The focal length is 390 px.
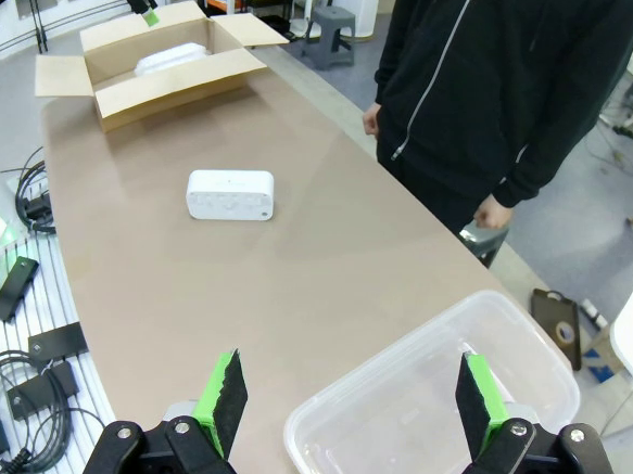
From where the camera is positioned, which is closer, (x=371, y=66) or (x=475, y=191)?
(x=475, y=191)

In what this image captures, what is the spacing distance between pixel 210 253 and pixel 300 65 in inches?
98.94

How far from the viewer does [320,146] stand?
774 mm

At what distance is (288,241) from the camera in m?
0.619

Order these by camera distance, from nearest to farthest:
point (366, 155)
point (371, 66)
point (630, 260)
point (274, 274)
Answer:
point (274, 274) → point (366, 155) → point (630, 260) → point (371, 66)

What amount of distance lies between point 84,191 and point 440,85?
0.703 meters

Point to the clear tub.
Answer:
(415, 401)

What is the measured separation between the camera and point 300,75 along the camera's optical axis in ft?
8.694

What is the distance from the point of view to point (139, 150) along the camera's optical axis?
0.726 metres

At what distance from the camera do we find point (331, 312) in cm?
54.8

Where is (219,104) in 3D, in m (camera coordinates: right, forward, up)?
(-0.218, 0.839, 0.299)

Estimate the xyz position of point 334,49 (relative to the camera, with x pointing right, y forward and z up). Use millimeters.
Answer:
(130, 2710, 1398)

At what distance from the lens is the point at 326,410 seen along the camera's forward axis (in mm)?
389

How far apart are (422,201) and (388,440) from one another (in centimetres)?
56.5

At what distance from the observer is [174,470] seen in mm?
90

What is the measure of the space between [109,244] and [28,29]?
13.025ft

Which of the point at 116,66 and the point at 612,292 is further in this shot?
the point at 612,292

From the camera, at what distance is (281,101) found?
864 millimetres

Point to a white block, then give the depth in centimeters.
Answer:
[229, 195], 58.7 centimeters
